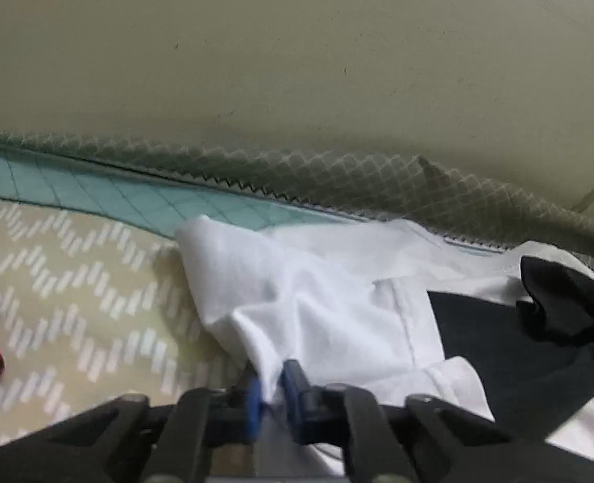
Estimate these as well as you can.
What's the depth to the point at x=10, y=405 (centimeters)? 11.4 centimetres
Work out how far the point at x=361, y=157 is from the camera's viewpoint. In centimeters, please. 30.2 centimetres
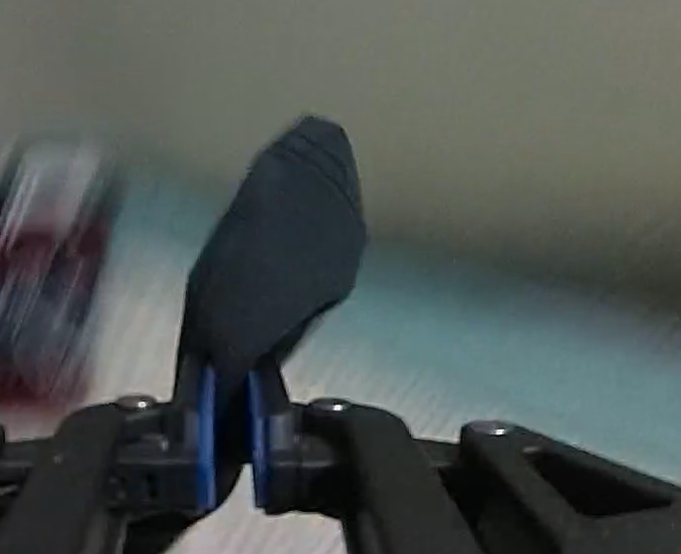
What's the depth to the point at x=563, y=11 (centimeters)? 34.6 centimetres
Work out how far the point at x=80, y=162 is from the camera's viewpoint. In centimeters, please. 66.1 centimetres
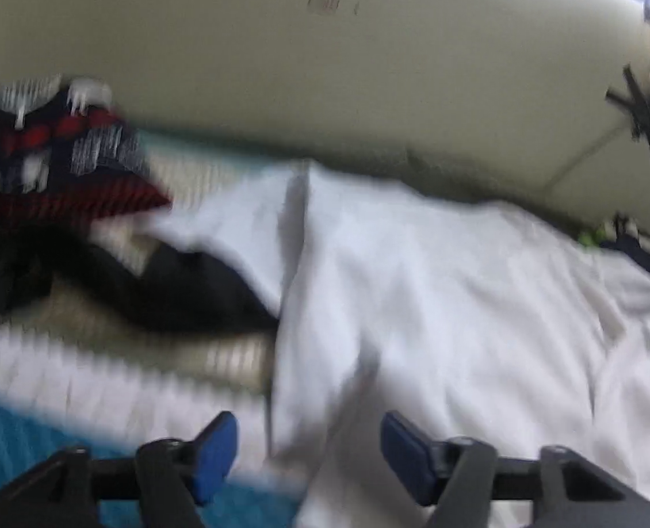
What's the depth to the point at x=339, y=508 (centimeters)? 15.7 centimetres
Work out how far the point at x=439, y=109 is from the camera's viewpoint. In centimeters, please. 55.6 centimetres
